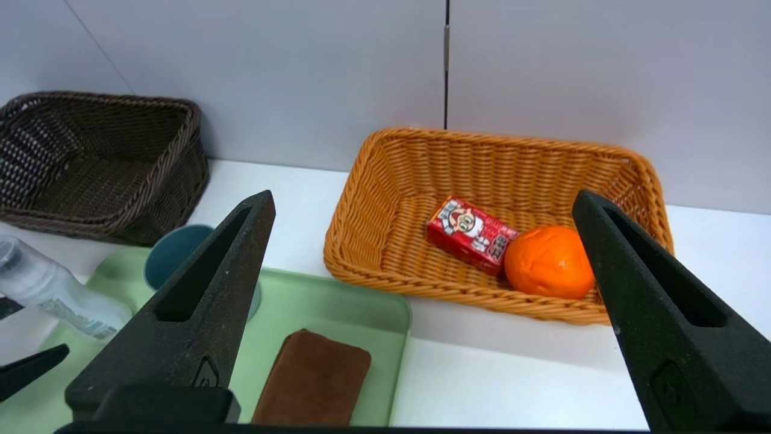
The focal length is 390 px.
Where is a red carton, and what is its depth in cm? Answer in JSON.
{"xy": [467, 232], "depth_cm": 40.6}
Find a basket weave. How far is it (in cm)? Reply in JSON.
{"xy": [105, 169], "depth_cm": 56.9}
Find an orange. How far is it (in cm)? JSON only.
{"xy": [547, 266], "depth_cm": 33.3}
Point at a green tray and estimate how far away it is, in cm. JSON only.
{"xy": [362, 317], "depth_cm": 40.6}
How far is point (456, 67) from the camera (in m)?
0.37
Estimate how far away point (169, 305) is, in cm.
7.8
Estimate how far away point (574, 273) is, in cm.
32.9
